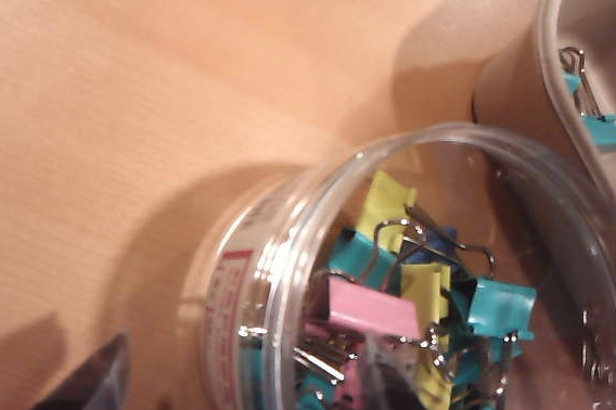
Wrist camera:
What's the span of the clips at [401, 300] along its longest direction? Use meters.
0.027 meters

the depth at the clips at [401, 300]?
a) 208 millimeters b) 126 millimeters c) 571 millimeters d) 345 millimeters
b

